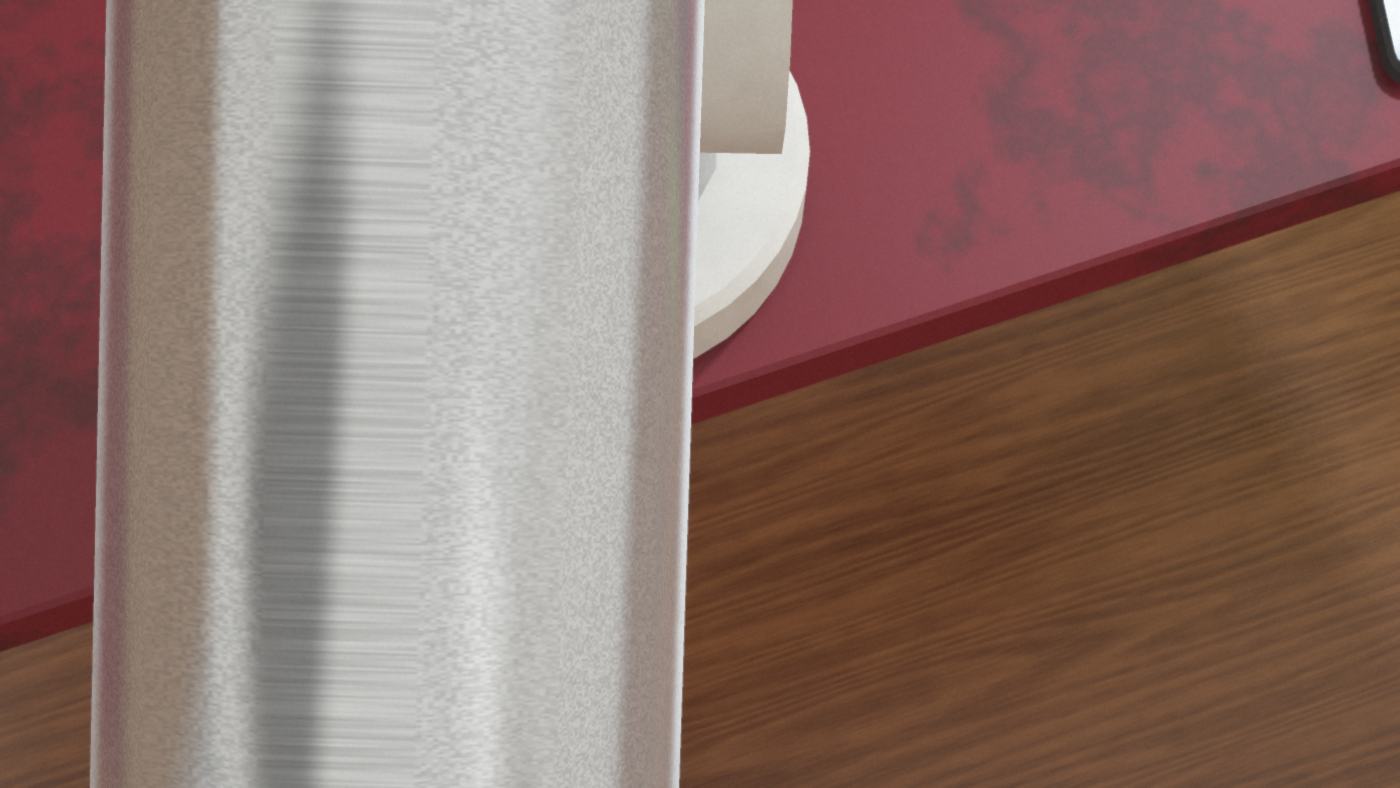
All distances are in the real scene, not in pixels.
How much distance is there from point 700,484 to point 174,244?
3.910 ft

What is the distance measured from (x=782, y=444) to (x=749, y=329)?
2.833ft

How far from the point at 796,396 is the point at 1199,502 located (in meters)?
0.34

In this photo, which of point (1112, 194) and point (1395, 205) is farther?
point (1395, 205)

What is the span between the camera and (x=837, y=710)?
1.33 metres

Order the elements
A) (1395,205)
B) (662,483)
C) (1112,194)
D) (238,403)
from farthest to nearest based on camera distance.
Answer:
(1395,205) > (1112,194) > (662,483) > (238,403)

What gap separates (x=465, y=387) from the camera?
197 millimetres

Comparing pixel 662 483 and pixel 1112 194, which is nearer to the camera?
pixel 662 483

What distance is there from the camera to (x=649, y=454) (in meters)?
0.21

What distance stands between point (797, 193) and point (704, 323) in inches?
1.96

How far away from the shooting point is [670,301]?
0.720 feet

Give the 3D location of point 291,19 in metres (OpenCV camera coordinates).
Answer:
(-0.046, -0.043, 0.193)

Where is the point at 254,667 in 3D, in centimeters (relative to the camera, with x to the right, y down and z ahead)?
(-5.1, 3.2, 19.6)

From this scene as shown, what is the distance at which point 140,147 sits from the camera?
0.20 metres

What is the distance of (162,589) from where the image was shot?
20.2 centimetres

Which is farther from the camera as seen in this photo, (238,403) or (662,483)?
(662,483)

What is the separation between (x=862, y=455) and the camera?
1394 millimetres

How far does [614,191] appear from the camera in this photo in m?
0.21

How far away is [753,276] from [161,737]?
12.83 inches

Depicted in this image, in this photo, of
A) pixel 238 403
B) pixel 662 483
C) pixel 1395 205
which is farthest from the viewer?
pixel 1395 205

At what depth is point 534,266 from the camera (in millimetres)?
200

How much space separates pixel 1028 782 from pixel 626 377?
116.7cm

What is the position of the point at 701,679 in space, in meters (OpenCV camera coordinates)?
(0.001, 0.224, 1.334)
